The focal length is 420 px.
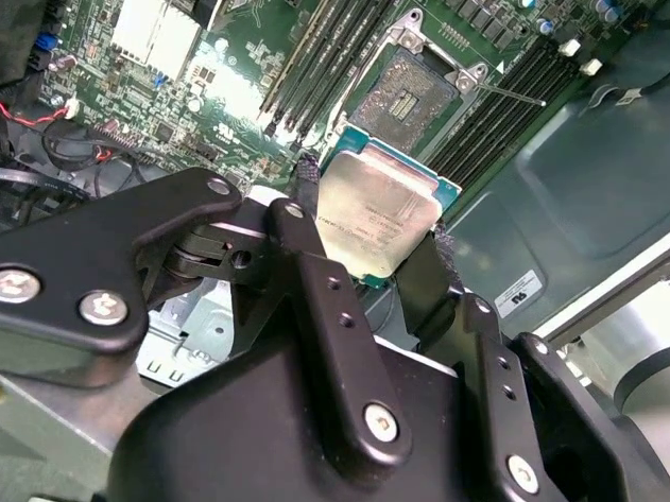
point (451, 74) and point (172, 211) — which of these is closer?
point (172, 211)

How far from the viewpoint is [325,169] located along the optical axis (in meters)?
0.138

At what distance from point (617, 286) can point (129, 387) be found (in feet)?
0.652

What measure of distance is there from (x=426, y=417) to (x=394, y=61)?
0.813 ft

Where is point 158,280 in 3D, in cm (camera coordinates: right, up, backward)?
(-4.1, -0.7, -9.7)

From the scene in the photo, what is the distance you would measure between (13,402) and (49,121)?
311 millimetres

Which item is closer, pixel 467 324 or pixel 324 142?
pixel 467 324

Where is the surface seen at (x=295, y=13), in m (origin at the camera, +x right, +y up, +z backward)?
(-0.024, 0.148, -0.259)

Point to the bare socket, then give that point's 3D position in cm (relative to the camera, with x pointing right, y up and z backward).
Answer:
(405, 96), at (4.7, 10.5, -28.4)

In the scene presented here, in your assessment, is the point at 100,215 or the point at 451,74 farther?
the point at 451,74

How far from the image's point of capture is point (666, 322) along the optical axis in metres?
0.328

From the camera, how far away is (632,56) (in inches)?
9.99

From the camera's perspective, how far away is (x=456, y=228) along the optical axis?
0.332 meters

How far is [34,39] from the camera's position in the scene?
24.7 cm

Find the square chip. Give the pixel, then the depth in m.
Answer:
(379,203), 0.141 m

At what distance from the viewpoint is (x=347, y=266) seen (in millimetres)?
157

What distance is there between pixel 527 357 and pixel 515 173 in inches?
8.85

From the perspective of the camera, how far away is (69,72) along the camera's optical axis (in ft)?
0.930

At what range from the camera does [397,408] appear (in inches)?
2.60
